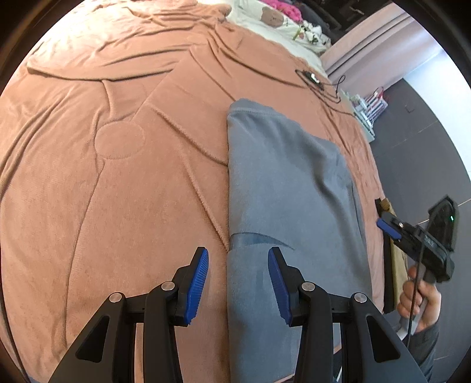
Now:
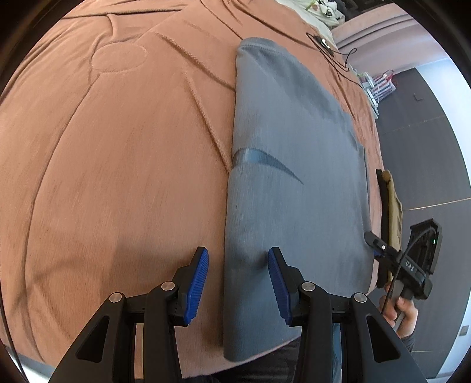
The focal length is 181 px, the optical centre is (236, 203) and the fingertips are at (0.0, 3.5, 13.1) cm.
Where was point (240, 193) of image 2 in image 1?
[236, 272]
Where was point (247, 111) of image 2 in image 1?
[239, 192]
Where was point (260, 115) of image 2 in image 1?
[252, 195]
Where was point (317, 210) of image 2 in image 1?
[309, 270]
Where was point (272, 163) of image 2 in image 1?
[262, 240]
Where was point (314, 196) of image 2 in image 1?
[306, 259]
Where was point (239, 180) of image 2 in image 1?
[234, 261]
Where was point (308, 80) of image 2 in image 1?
[297, 135]
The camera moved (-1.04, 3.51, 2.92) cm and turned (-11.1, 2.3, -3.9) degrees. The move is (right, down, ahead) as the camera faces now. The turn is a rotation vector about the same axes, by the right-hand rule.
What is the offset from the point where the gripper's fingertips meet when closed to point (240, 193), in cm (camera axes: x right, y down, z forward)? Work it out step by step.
In image 1: (236, 272)
Lens distortion: too large to triangulate
Estimated depth: about 13.0 cm
Right of the camera = (x - centre x) * depth / focal length = (240 - 236) * 13.0 / 181 = 0.3 cm
Down from the camera = (y - centre y) * depth / focal length = (193 - 203) * 13.0 / 181 = -0.7 cm
From the fingertips = (right, down, depth) - fingertips = (0.3, -0.7, 13.0) - (0.0, 3.5, 13.1) = (0.3, -4.2, -0.1) cm
Between the fingers? no
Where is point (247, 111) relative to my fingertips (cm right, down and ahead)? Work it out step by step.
In image 1: (239, 192)
Lens distortion: too large to triangulate
Estimated depth: about 14.5 cm
Right of the camera: about 1.0 cm
Down from the camera: about -8.1 cm
From the fingertips = (right, down, depth) - fingertips = (1.0, -8.1, 14.5) - (0.0, 3.5, 13.1) = (1.0, -11.6, 1.4) cm
Between the fingers? no
